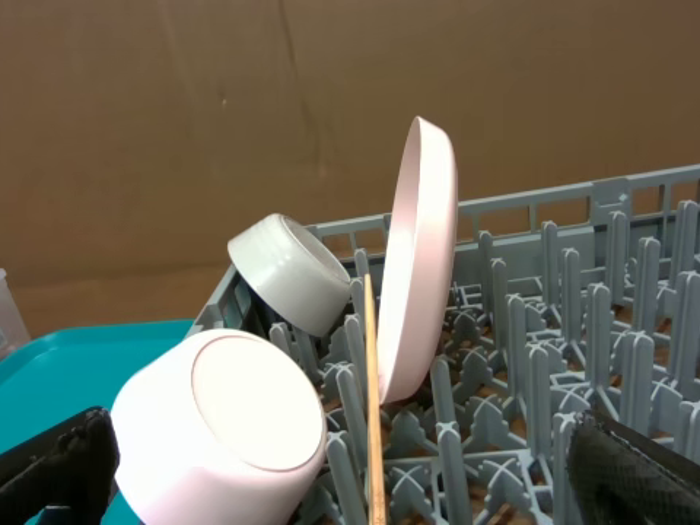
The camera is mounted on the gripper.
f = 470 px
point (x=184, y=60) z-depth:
57.5 cm
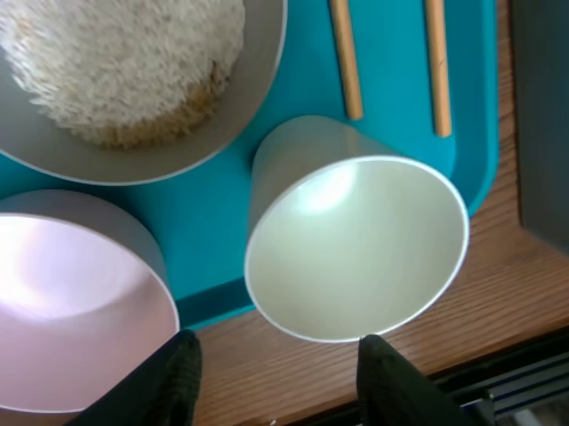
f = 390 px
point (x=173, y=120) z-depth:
15.8 cm
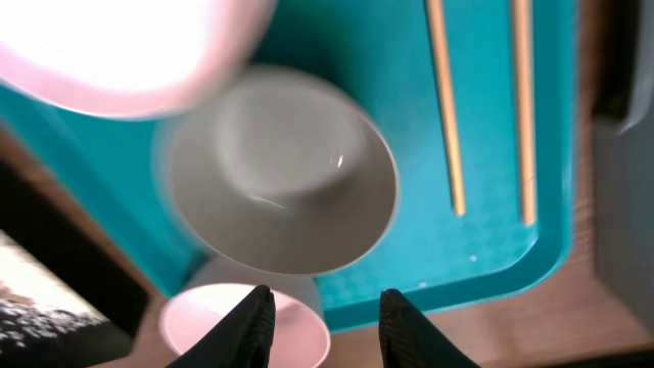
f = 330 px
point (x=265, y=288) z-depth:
8.9 cm
